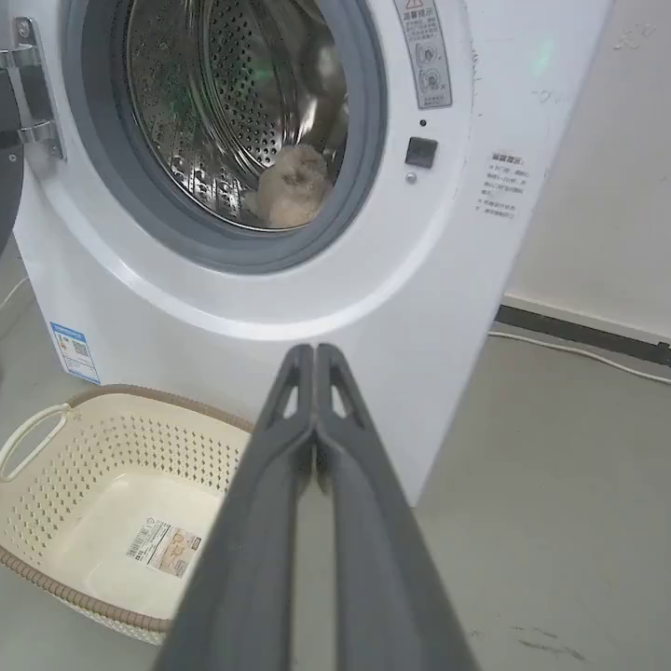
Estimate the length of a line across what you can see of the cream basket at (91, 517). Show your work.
True size ≈ 25.2 cm
Opposite edges: (58, 597), (146, 390)
Apparent size = √((146 - 58)² + (597 - 390)²) = 225 px
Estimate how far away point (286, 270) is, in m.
0.50
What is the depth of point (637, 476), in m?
0.71
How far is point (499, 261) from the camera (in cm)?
37.8
